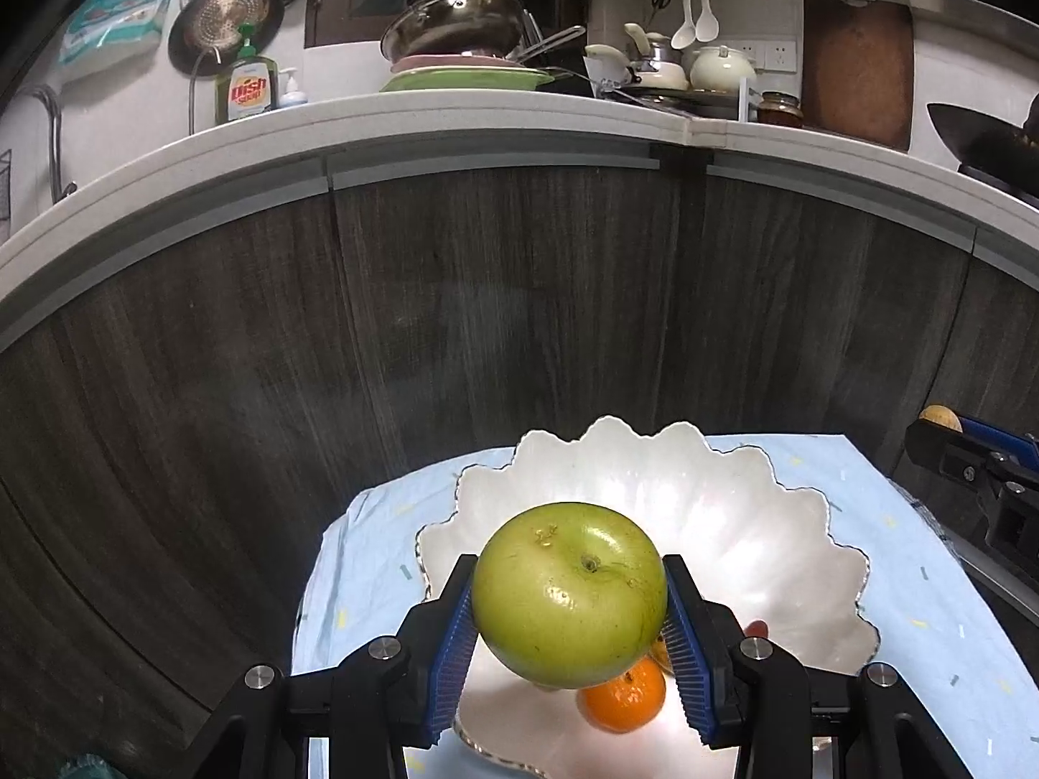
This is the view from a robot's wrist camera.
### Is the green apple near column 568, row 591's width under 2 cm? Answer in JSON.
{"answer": false}

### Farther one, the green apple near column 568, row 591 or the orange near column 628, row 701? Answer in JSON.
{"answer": "orange"}

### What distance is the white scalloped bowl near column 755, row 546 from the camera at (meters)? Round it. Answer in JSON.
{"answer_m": 0.31}

